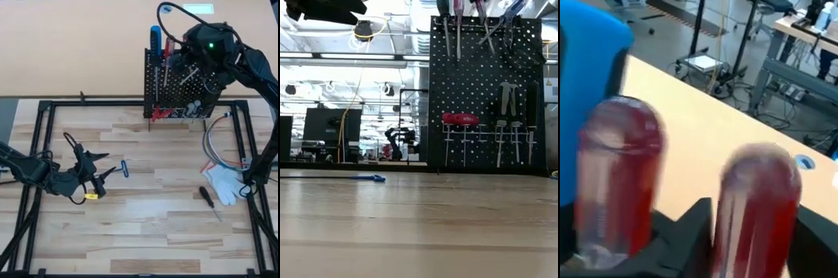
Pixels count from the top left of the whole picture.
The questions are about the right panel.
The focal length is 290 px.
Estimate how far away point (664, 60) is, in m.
2.255
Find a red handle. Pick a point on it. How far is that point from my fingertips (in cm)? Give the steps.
Where the fingertips would meet: pixel (750, 211), depth: about 10.9 cm
Red handle: pixel (757, 223), depth: about 8.2 cm
Ahead = object depth - fingertip depth = 8.2 - 10.9 = -2.7 cm
Right of the fingertips: about 0.0 cm
Down from the fingertips: about -0.1 cm
Total distance = sqrt(ahead^2 + right^2 + down^2) = sqrt((-2.7)^2 + 0.0^2 + (-0.1)^2) = 2.7 cm
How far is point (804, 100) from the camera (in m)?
2.214
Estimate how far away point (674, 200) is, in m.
0.732
